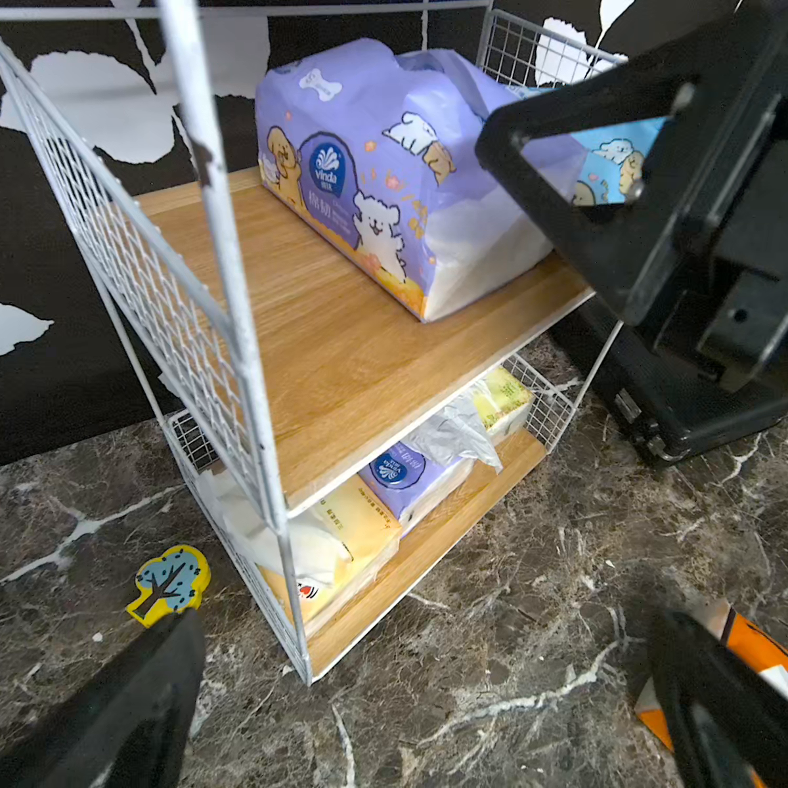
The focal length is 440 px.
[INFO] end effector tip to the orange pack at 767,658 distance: 333mm.
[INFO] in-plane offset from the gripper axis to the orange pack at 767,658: Right by 229mm; down by 206mm.
